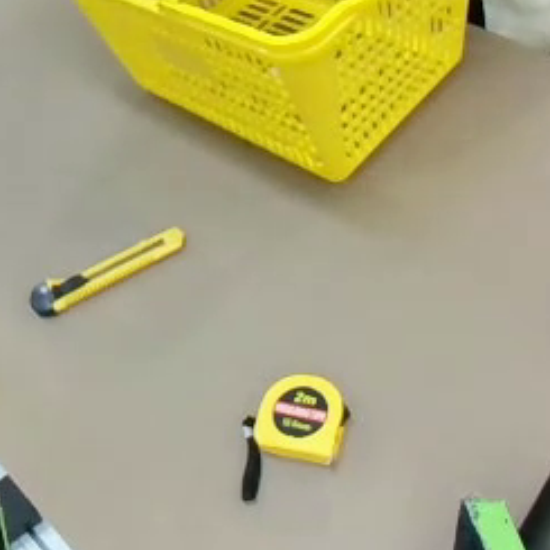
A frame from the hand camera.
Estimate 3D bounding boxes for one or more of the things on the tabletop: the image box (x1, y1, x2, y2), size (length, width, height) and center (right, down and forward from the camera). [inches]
- yellow tape measure: [242, 375, 350, 501], [3.2, 2.6, 0.9], [0.5, 4.3, 21.9] in

